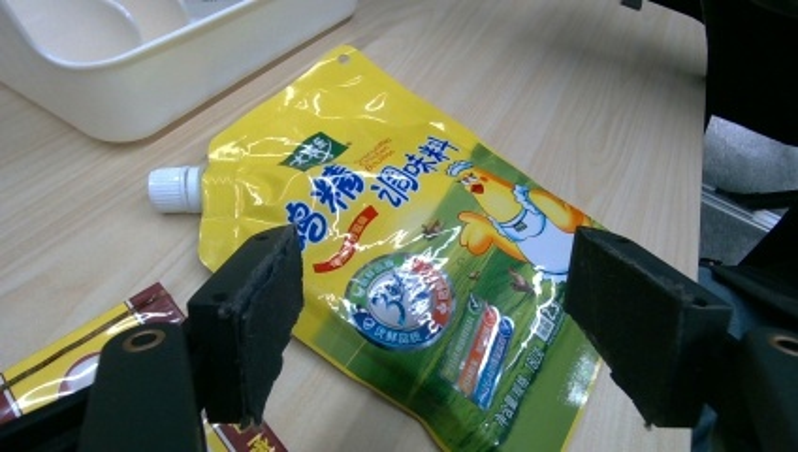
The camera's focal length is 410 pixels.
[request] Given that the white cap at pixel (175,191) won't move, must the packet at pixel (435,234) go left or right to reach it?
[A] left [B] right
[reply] [A] left
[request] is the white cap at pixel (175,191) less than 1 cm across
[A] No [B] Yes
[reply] [A] No
